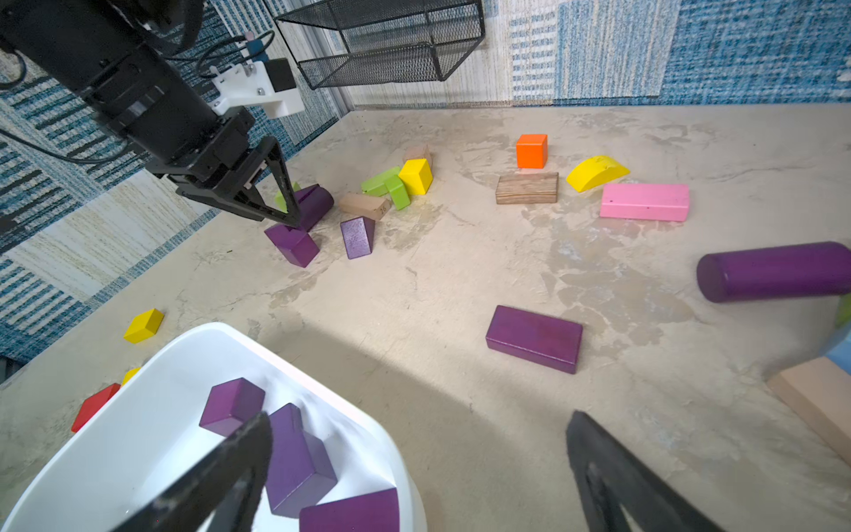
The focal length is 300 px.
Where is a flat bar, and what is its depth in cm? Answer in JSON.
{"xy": [533, 339], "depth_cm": 20.4}
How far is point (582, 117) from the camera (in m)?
0.386
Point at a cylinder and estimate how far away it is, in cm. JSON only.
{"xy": [773, 270], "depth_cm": 17.5}
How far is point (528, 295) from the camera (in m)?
0.245
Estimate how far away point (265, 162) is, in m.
0.258
